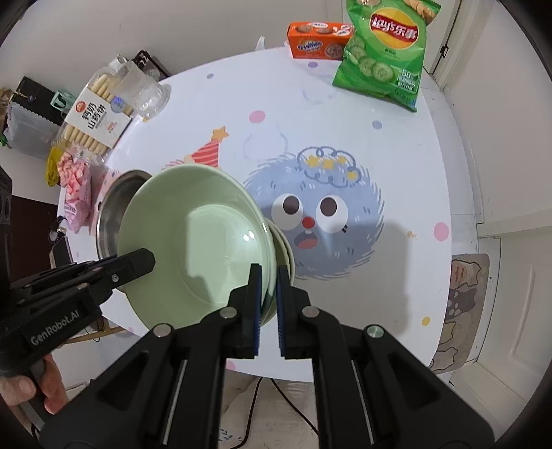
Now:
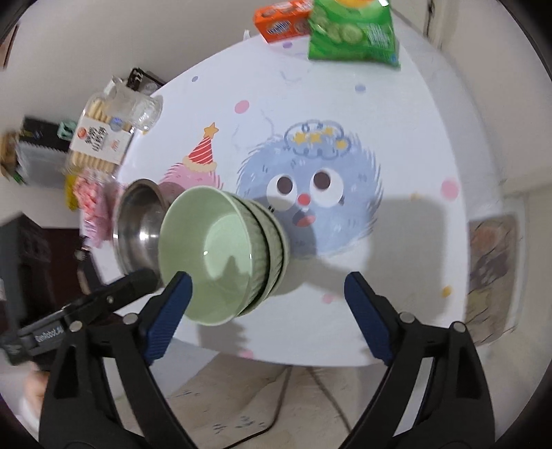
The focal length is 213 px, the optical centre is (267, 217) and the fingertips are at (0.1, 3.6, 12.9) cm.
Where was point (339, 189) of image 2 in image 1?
[343, 217]
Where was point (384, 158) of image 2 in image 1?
[389, 195]
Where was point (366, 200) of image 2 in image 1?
[367, 231]
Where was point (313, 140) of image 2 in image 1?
[325, 165]
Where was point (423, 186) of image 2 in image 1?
[419, 225]
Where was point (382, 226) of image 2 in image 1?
[378, 257]
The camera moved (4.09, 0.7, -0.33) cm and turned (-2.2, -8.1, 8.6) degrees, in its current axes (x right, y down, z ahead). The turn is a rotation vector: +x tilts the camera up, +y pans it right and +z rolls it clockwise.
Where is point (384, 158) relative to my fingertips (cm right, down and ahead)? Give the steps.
In image 1: (389, 195)
Lens distortion: large, but it has little effect on this depth
Corrected for the turn = (389, 195) rotated by (2.2, 8.1, -8.6) degrees = (428, 162)
Disparity in x = 428 - 384 = 44 px
Pixels from centre = 428 - 267 = 161 px
Depth = (focal length * move right - pixels from centre * move ahead) / disparity = (213 * 4.09 - 161 * (-0.33)) / 44 = (871.17 - (-53.13)) / 44 = 924.3 / 44 = 21.0 cm
Right of the camera: about 13.4 cm
Down from the camera: about -6.7 cm
From the fingertips = (right, down, depth) - fingertips = (13.4, -6.7, 21.0) - (0.1, 3.6, 12.9) = (13.3, -10.3, 8.1) cm
Would closing now pinch that exact spot? no
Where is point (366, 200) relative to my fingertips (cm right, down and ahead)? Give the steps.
In image 1: (367, 231)
Lens distortion: small
Corrected for the turn = (367, 231) rotated by (2.2, 8.1, -8.6) degrees = (407, 205)
Disparity in x = 407 - 366 = 41 px
Pixels from centre = 407 - 267 = 140 px
Depth = (focal length * move right - pixels from centre * move ahead) / disparity = (213 * 4.09 - 140 * (-0.33)) / 41 = (871.17 - (-46.2)) / 41 = 917.37 / 41 = 22.4 cm
Right of the camera: about 11.4 cm
Down from the camera: about -2.0 cm
From the fingertips = (right, down, depth) - fingertips = (11.4, -2.0, 22.4) - (0.1, 3.6, 12.9) = (11.3, -5.6, 9.5) cm
Would closing now pinch that exact spot? no
